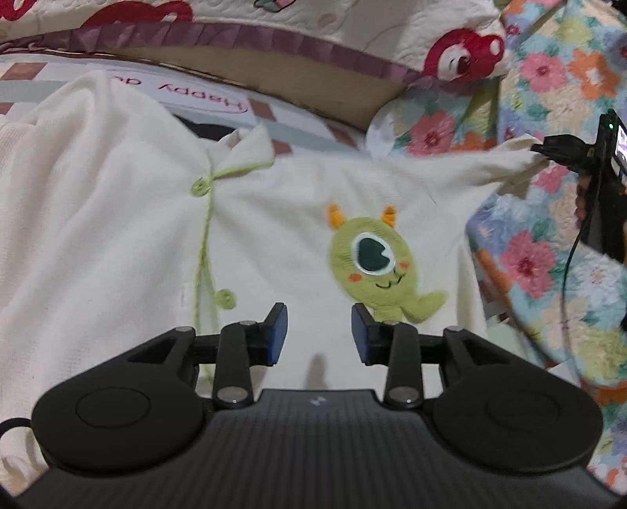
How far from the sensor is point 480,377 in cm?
6.0

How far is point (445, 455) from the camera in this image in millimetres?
40

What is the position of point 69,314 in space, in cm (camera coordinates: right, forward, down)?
(-15.2, 12.9, 4.5)

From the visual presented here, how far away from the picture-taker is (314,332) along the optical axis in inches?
9.12

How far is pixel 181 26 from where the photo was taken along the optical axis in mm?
342

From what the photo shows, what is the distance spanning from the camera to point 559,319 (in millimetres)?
472

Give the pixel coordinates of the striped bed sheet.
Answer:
[47, 84]

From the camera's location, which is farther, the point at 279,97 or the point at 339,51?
the point at 279,97

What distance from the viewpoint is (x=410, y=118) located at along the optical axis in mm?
660

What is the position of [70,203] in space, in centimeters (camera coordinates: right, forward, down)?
(-17.0, 14.8, -2.7)

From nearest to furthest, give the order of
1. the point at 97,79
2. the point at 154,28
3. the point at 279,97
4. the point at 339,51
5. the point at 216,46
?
1. the point at 97,79
2. the point at 154,28
3. the point at 216,46
4. the point at 339,51
5. the point at 279,97

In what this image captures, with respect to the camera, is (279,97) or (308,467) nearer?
(308,467)

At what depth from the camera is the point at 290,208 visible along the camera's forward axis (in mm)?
263

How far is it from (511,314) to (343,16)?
2.304 ft

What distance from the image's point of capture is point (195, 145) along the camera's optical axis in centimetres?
24.2

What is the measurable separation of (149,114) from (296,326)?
23.5 centimetres

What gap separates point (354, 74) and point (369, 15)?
5.58 inches

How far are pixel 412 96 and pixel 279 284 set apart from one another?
23.59 inches
